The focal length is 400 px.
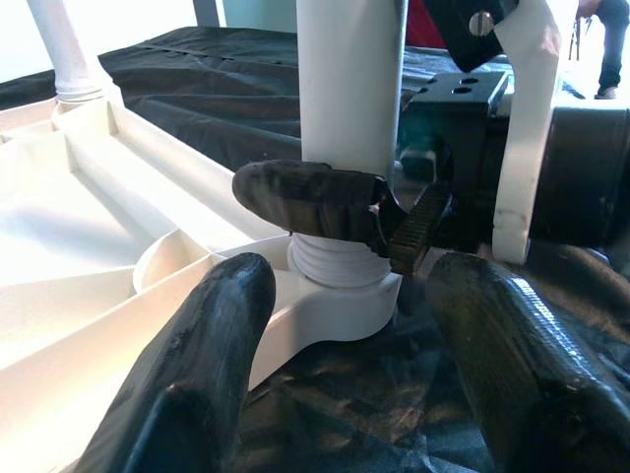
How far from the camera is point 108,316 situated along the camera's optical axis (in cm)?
13.2

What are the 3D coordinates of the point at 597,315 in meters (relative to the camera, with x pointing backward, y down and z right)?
(-0.170, 0.034, 0.118)

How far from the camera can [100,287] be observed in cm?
16.2

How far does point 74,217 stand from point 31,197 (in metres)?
0.044

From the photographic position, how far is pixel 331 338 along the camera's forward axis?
161mm

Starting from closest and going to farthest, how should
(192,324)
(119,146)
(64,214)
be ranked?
1. (192,324)
2. (64,214)
3. (119,146)

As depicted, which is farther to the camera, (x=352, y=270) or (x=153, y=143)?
(x=153, y=143)

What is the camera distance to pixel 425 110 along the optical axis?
123mm

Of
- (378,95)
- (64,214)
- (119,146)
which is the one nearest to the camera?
(378,95)

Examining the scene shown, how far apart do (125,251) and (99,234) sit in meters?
0.025

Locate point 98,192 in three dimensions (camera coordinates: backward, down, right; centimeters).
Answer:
(-24.8, -2.8, -13.7)

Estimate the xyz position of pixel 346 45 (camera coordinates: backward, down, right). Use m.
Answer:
(-0.111, -0.053, 0.007)

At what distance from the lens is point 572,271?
189 mm

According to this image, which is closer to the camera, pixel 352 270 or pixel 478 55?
pixel 478 55

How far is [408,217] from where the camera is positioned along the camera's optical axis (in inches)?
4.56

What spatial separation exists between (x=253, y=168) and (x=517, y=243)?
0.081m

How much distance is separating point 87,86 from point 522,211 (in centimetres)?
32.7

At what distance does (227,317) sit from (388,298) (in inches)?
3.70

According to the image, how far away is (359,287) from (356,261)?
0.45 inches

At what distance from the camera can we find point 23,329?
0.154 m

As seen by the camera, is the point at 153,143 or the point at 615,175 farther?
the point at 153,143

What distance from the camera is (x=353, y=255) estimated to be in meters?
0.139

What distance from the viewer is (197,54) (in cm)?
50.2
